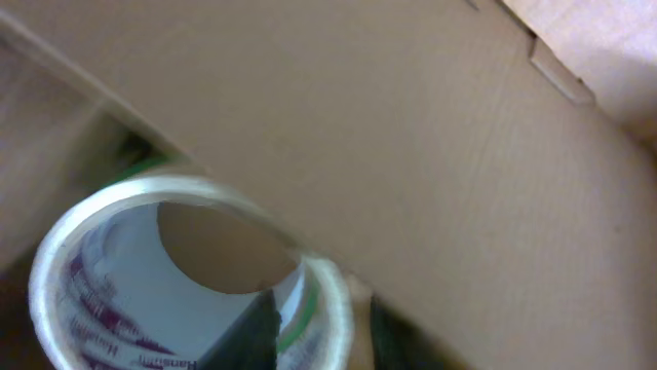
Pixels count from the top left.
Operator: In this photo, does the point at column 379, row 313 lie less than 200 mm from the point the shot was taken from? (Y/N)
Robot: Y
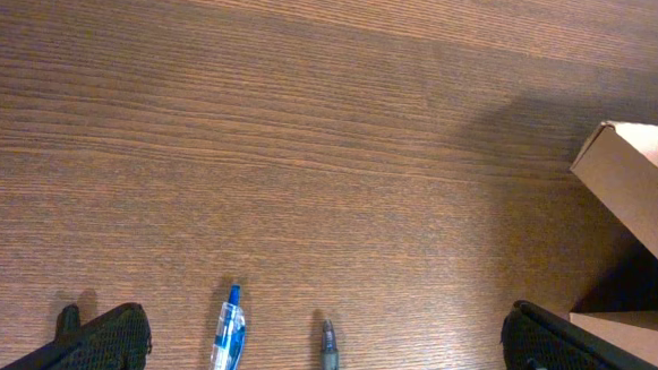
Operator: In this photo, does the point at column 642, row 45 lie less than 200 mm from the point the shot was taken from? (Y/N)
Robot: N
